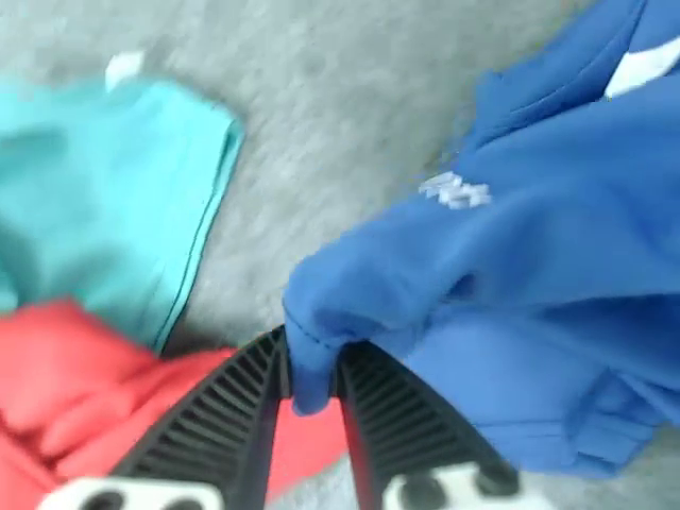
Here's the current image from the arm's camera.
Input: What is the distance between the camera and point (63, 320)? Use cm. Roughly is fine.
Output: Somewhere near 21 cm.
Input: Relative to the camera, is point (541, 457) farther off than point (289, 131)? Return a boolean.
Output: False
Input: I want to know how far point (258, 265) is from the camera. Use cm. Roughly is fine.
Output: Maybe 23 cm.
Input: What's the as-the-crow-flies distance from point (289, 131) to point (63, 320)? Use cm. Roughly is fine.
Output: About 13 cm.
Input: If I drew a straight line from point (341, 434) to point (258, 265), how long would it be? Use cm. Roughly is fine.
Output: It's about 9 cm.
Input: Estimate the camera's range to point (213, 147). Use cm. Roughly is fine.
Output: 22 cm from the camera.
